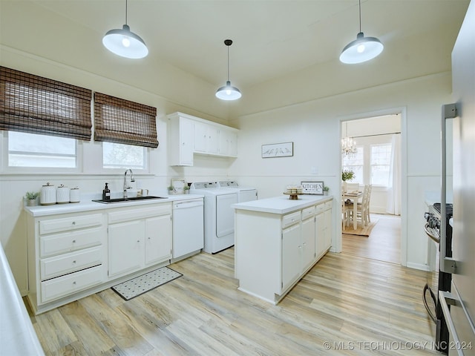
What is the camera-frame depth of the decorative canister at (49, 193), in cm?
231.2
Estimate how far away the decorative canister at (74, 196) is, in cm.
250.4
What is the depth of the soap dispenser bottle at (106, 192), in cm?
282.4
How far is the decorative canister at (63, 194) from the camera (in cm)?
241.3
